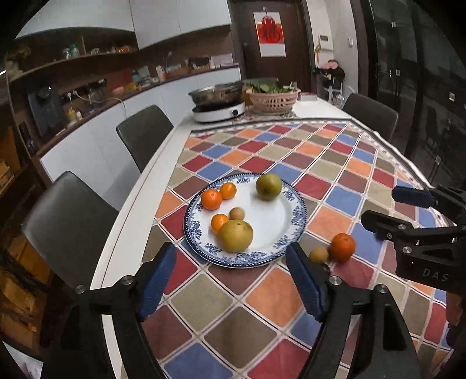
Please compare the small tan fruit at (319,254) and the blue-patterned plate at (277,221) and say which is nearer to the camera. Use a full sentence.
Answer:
Between the blue-patterned plate at (277,221) and the small tan fruit at (319,254), the nearer to the camera turns out to be the small tan fruit.
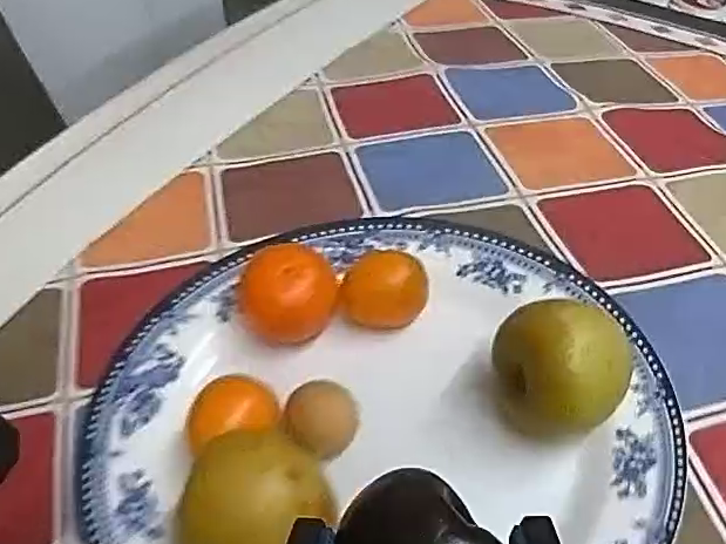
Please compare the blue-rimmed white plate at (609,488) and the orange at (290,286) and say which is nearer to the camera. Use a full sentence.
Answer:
Between the orange at (290,286) and the blue-rimmed white plate at (609,488), the nearer to the camera turns out to be the blue-rimmed white plate.
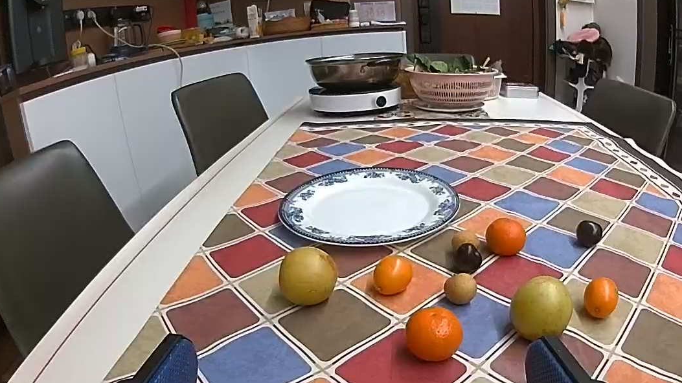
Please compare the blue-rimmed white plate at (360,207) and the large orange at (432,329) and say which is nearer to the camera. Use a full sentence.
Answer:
Between the large orange at (432,329) and the blue-rimmed white plate at (360,207), the nearer to the camera turns out to be the large orange.
